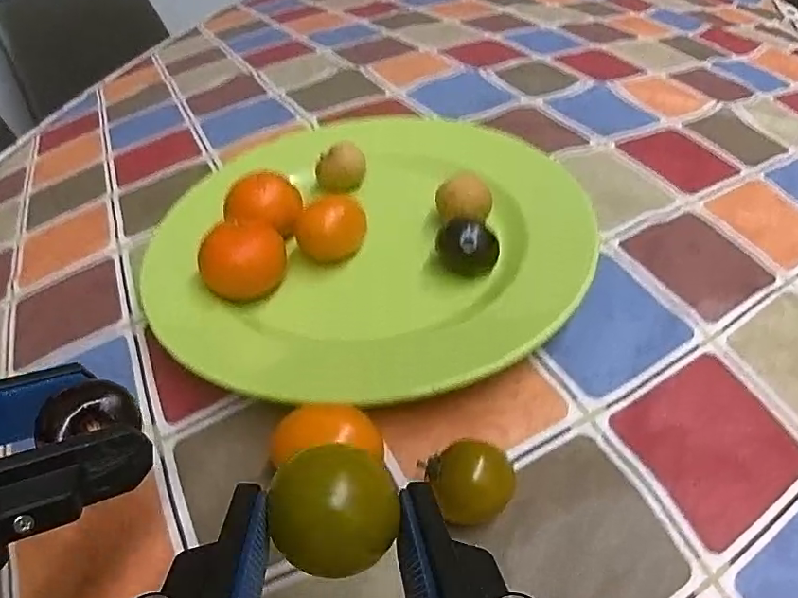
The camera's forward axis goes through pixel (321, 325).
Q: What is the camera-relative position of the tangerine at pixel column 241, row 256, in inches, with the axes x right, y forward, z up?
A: (-1.6, 9.9, 1.5)
